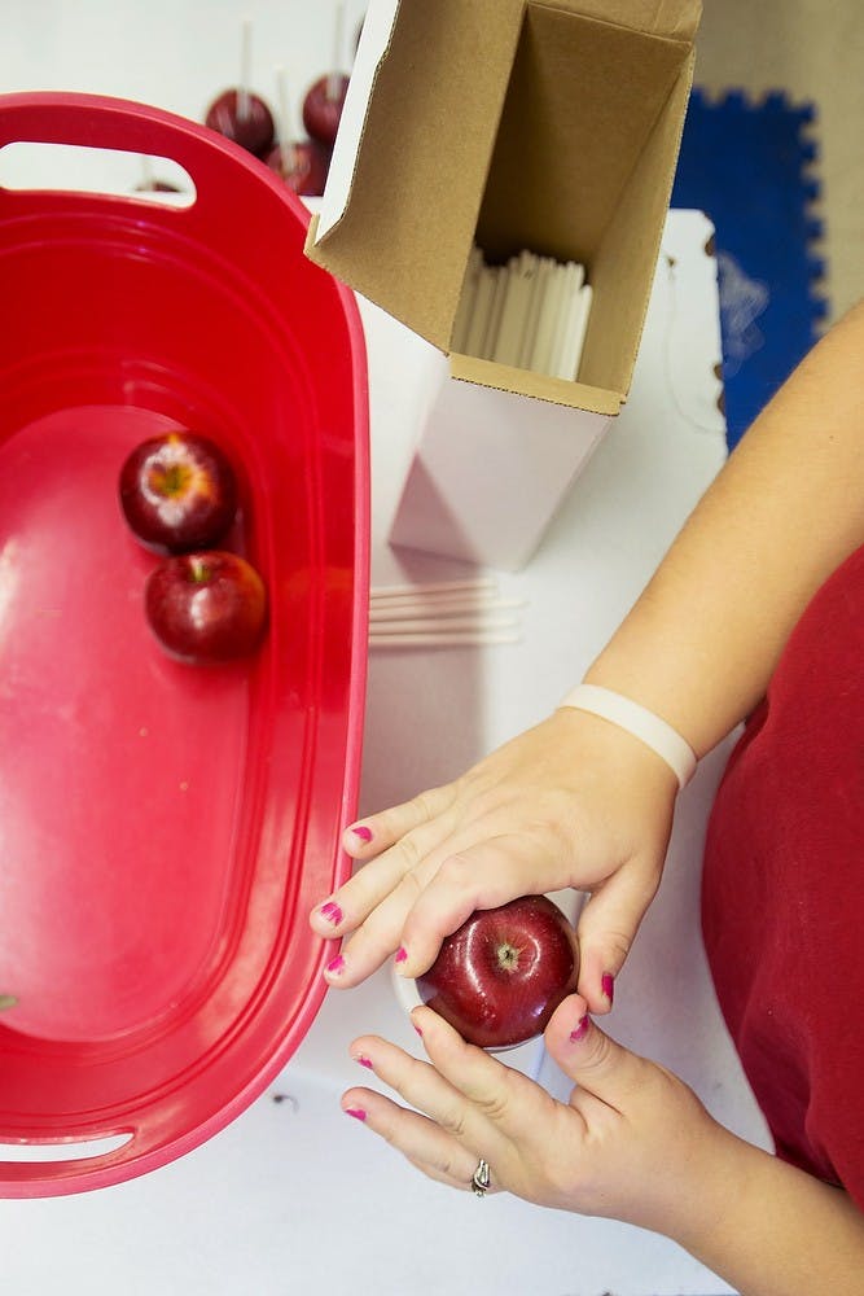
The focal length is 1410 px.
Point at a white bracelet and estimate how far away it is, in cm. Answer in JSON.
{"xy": [637, 726], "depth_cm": 66.1}
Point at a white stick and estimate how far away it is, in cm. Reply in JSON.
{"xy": [439, 608], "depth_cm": 78.1}
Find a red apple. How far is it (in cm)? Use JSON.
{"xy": [504, 972], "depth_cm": 61.7}
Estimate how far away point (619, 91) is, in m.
0.687
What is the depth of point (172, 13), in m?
0.920
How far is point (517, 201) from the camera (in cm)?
77.0
